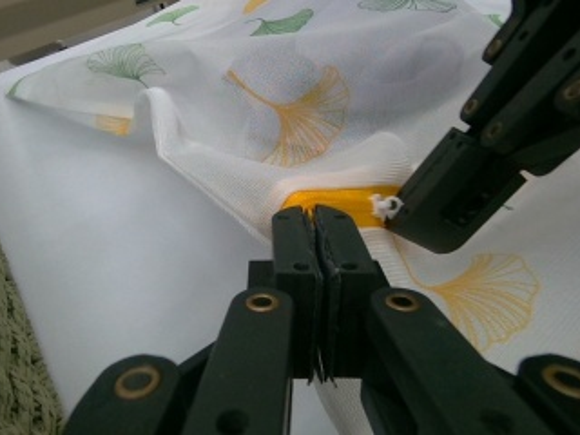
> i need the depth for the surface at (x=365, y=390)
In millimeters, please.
78 millimeters.
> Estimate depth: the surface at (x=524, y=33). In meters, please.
0.120 meters.
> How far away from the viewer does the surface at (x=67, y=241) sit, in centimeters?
20.9 centimeters.
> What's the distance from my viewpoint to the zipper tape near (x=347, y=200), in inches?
5.6 inches.
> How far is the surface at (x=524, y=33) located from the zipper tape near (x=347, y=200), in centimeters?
7.2 centimeters.
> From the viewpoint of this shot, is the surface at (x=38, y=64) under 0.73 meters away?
Yes.
